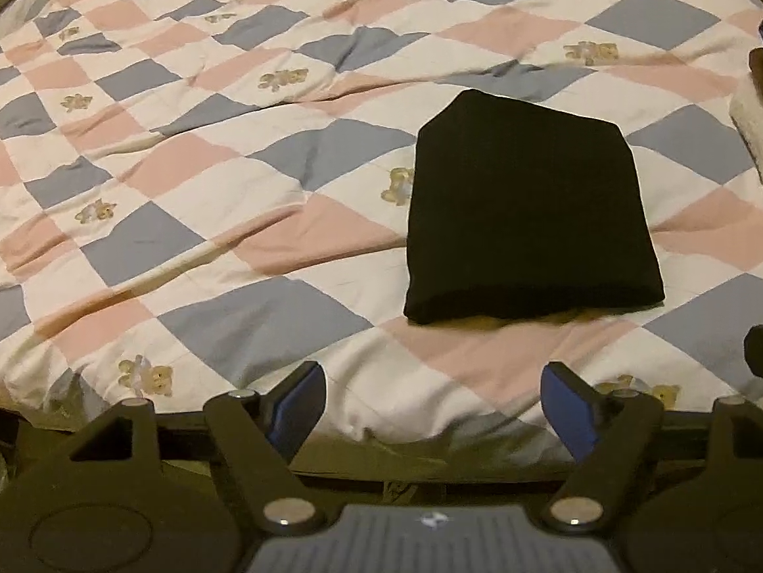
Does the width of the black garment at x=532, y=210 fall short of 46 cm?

Yes.

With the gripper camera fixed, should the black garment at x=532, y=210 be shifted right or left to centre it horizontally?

Left.

